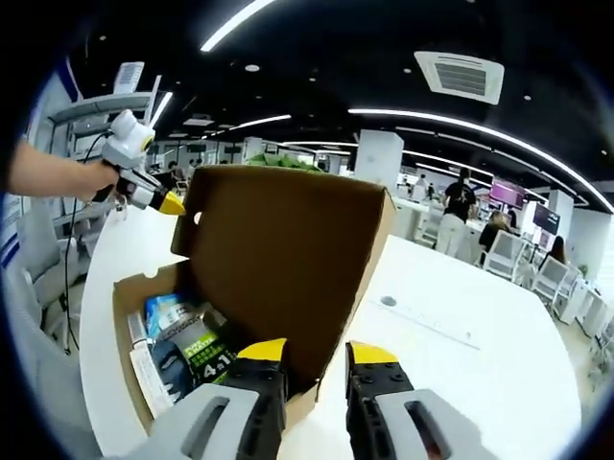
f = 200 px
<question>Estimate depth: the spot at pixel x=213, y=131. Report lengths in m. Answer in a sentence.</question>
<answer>The camera sees the spot at pixel x=213, y=131 at a depth of 4.91 m.</answer>
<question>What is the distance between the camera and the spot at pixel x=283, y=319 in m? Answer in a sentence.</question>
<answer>From where the picture was taken, the spot at pixel x=283, y=319 is about 0.19 m away.</answer>
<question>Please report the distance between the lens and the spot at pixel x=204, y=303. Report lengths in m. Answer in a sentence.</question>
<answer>Measured from the camera, the spot at pixel x=204, y=303 is 0.26 m away.</answer>
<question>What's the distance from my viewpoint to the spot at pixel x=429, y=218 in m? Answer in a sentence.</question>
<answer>Judging by eye, the spot at pixel x=429, y=218 is 2.66 m from the camera.</answer>
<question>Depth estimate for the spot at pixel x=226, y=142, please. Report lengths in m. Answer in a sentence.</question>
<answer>From the lens, the spot at pixel x=226, y=142 is about 5.22 m away.</answer>
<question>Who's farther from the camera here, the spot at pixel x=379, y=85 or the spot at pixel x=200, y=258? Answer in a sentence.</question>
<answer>Comparing the spot at pixel x=379, y=85 with the spot at pixel x=200, y=258, the object at greater depth is the spot at pixel x=379, y=85.</answer>
